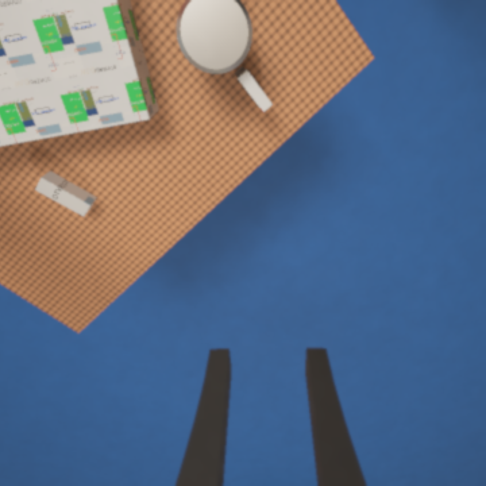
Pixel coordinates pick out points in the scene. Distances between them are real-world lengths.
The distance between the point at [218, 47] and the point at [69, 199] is 271 millimetres.
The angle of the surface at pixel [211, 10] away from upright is 90 deg.
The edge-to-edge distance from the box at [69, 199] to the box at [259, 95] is 240 millimetres.
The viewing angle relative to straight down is 27 deg.
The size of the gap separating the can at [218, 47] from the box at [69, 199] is 218 millimetres.
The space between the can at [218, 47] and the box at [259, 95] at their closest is 10 millimetres.
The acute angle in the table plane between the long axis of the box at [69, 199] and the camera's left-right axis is 36 deg.
